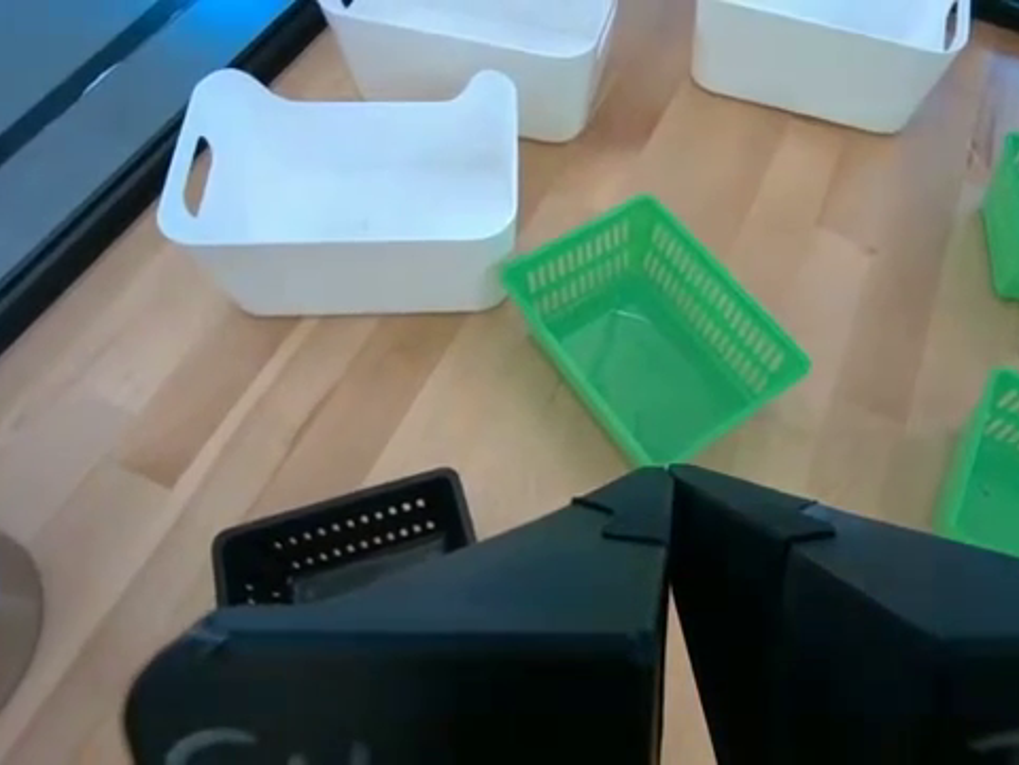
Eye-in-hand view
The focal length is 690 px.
[request] How wide does the white basket at x=353, y=219 measure? (Unit: cm)
[reply] 21.3 cm.
[request] Distance of the white basket at x=353, y=219 from the lens? (Unit: cm)
[reply] 47.6 cm.
